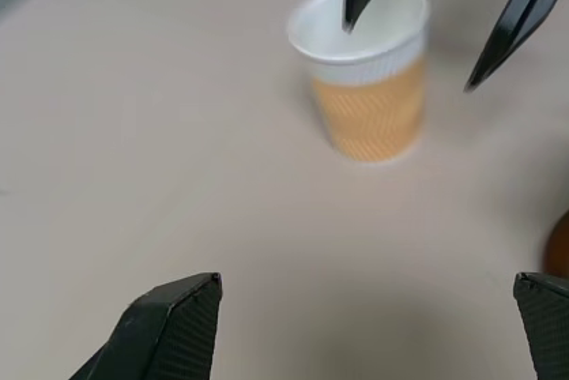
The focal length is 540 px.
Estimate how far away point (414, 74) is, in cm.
28.4
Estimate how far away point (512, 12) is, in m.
0.204
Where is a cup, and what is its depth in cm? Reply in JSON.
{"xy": [366, 70], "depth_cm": 26.7}
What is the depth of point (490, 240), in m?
0.275
